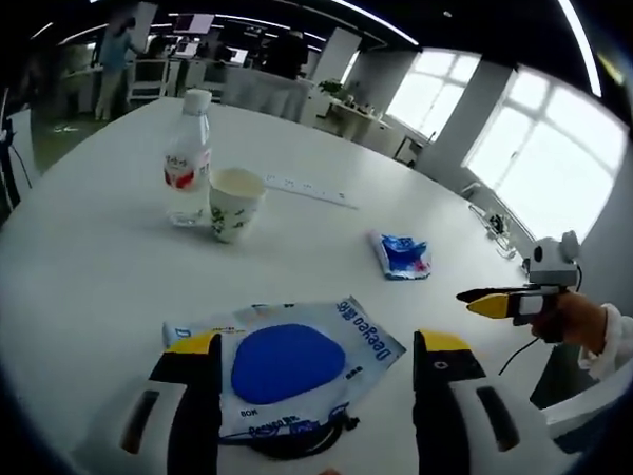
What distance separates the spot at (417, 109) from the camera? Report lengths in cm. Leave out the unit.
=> 305.2
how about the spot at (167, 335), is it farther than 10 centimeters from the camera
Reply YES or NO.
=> YES
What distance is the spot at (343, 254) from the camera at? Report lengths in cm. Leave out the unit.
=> 35.5
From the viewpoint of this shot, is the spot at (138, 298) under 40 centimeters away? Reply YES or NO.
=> YES
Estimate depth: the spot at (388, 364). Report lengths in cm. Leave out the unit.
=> 18.9
